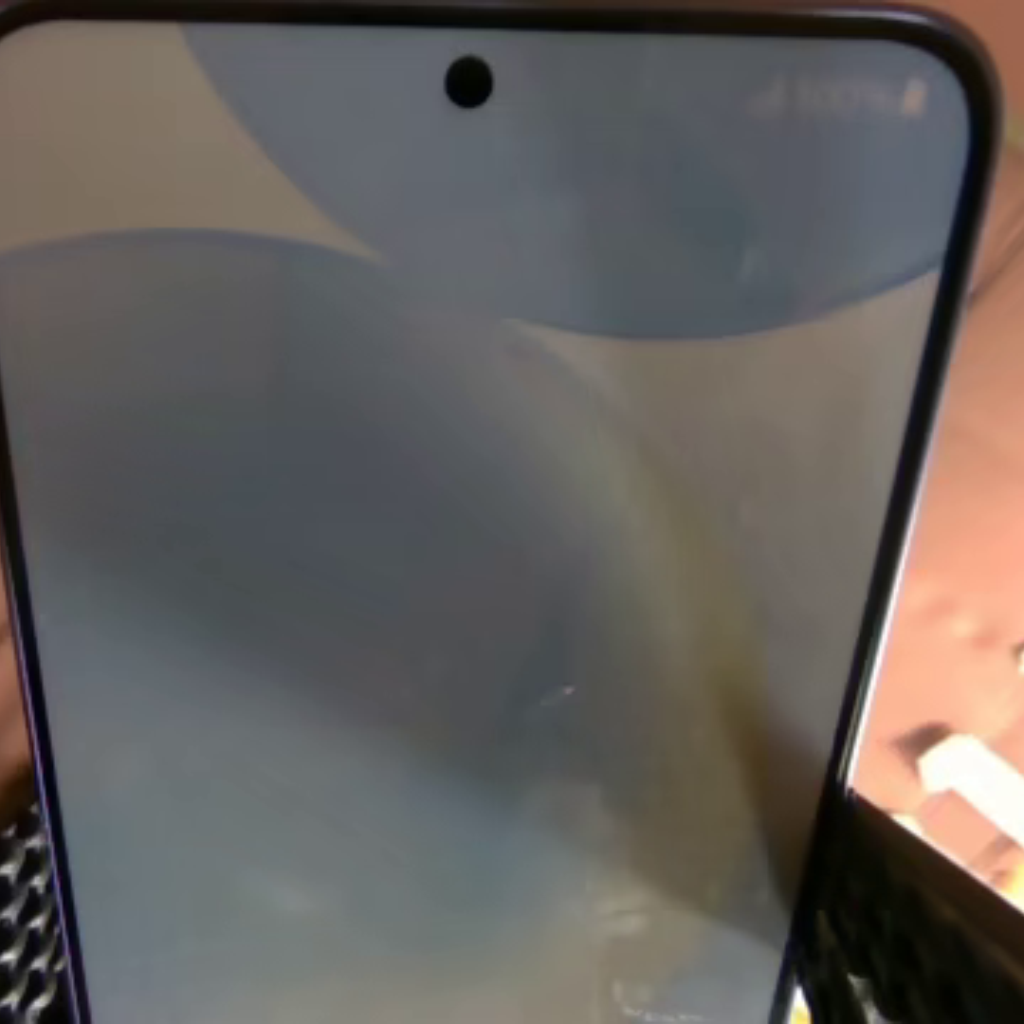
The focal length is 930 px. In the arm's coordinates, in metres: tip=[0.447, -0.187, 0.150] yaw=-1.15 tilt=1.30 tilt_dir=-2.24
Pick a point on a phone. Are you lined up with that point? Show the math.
Phone: at (470, 285)
Going straight down, the gripper lands at: (397, 840)
Error right in the picture ≈ 0.045 m
Error up in the picture ≈ 0.027 m
Picture right, in the arm's axes = (cos(yaw), sin(yaw)) = (cos(-1.15), sin(-1.15)) = (0.408, -0.913)
Picture up, in the arm's axes = (-sin(yaw), cos(yaw)) = (0.913, 0.408)
Move = error right · picture right + error up · picture up = 0.045 · (0.408, -0.913) + 0.027 · (0.913, 0.408) = (0.043, -0.030) m
New position = tip + move = (0.447, -0.187) + (0.043, -0.030) = (0.490, -0.217) m
Length of the move = √(0.043² + (-0.030)²) = 0.052 m
Lined up (within 0.02 m)? 0.052 ≥ 0.02, so no
